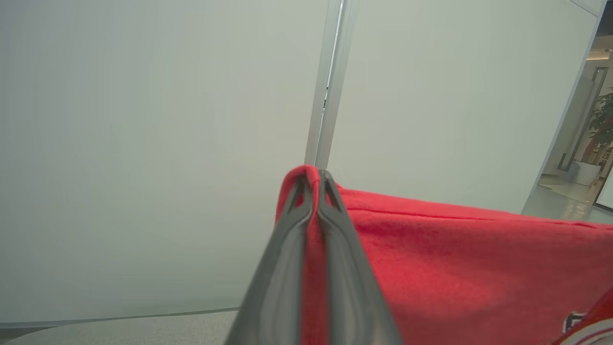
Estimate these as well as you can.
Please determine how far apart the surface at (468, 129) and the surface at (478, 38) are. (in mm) 294 millimetres
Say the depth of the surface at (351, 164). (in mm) 729 millimetres
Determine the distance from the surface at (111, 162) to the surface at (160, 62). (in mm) 263 millimetres
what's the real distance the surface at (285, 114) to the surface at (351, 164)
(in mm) 258 millimetres
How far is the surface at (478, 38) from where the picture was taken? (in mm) 720 millimetres
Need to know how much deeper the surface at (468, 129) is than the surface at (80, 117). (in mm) 320 millimetres
